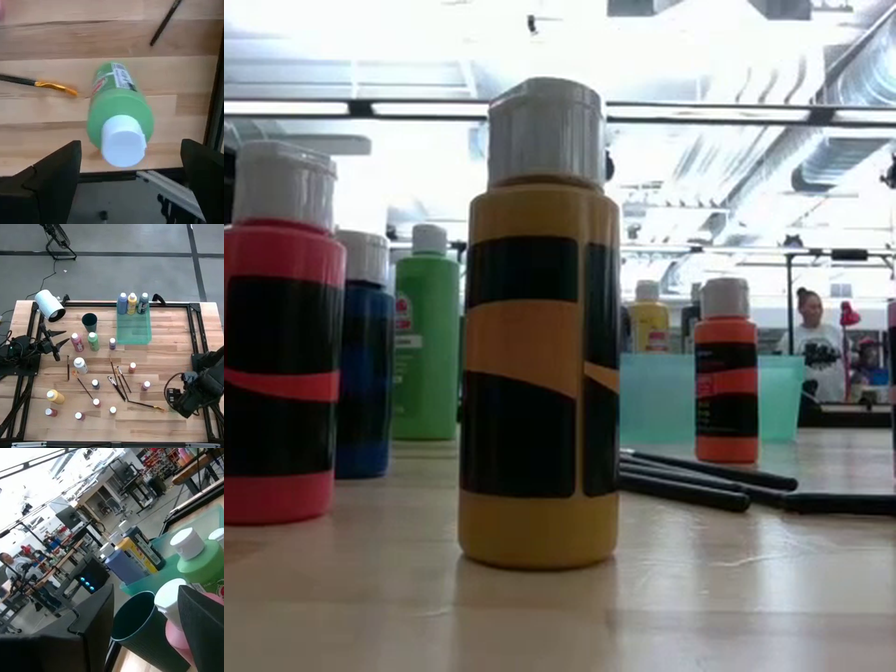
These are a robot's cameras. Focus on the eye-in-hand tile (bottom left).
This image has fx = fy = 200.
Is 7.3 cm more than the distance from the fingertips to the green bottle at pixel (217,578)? No.
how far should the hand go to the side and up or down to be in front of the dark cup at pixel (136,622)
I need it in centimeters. Left 0.3 cm, down 13.6 cm.
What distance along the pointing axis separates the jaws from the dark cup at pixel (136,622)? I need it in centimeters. 16.0 cm.
